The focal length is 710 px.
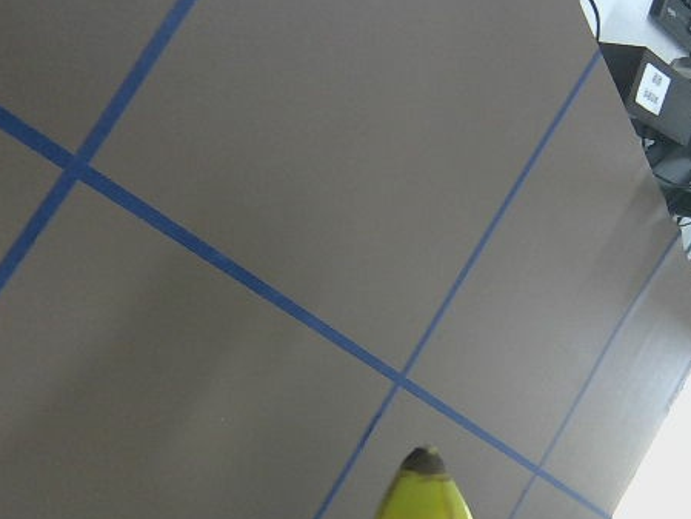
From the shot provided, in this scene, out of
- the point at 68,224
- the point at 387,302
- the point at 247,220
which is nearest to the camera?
the point at 68,224

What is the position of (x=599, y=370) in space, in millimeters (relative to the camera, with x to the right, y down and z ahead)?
(357, 156, 1012)

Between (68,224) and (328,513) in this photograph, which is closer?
(68,224)

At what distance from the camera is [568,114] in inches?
29.30

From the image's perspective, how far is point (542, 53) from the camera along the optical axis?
681mm

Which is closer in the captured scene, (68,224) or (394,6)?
(68,224)

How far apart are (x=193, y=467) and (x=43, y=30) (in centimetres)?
33.0

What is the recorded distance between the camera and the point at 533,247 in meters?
0.78

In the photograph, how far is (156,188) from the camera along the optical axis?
447 mm

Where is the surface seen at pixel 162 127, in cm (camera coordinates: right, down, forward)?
(-11.2, -8.1, 43.7)

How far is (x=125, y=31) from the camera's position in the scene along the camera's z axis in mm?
402

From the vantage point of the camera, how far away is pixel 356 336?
626 millimetres

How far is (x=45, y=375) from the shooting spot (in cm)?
43.5

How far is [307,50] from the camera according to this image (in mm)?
492

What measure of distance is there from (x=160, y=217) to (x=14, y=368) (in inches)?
4.93

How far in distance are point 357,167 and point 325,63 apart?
0.09 m

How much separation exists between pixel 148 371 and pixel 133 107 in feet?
0.59

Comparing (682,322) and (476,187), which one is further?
(682,322)

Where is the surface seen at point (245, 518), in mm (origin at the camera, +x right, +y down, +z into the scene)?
(-84, 218, 602)

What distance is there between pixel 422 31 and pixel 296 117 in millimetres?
137

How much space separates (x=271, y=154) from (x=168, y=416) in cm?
20.1

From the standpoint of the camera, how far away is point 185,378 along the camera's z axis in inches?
20.09

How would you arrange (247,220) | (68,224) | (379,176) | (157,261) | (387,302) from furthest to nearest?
(387,302) > (379,176) > (247,220) > (157,261) > (68,224)
